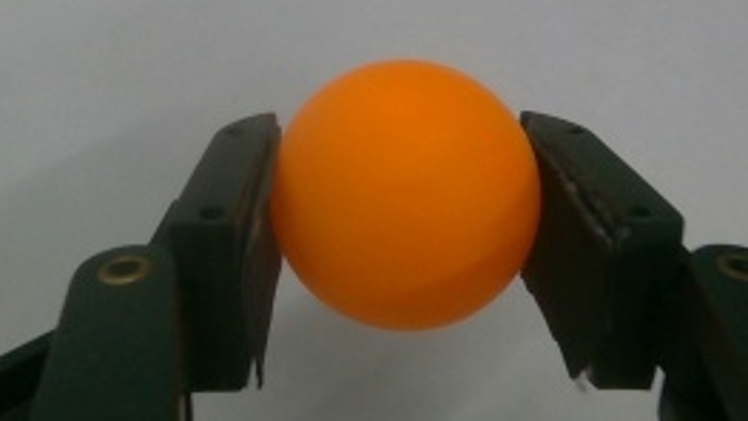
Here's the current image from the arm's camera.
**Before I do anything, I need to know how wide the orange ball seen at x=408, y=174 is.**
3.6 centimeters.

